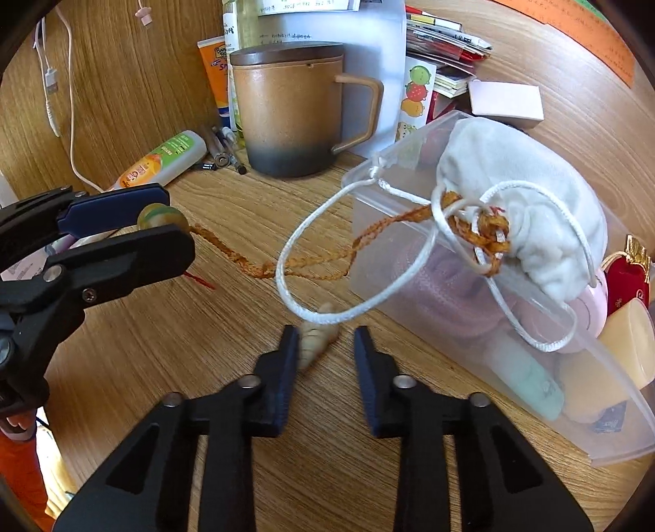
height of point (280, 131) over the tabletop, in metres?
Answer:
0.048 m.
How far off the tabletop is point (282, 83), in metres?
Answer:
0.088 m.
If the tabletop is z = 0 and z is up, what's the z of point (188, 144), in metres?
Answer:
0.028 m.
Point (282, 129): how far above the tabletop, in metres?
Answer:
0.050 m.
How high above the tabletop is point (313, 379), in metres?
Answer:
0.000 m.
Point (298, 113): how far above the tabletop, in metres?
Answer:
0.062 m.
